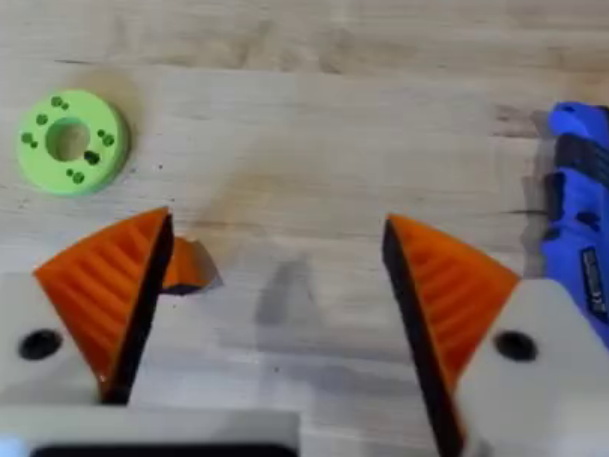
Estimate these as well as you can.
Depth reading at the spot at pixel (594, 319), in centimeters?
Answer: ~38.8 cm.
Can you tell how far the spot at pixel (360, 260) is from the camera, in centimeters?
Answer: ~44.0 cm.
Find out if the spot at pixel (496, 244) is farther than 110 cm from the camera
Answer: No.
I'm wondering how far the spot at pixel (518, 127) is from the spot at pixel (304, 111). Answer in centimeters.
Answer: ~17.2 cm.
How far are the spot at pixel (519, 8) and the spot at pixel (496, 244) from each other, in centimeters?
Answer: ~20.1 cm.
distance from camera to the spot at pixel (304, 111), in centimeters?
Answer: ~45.9 cm.
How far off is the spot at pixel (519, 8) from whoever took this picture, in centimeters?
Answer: ~46.7 cm.
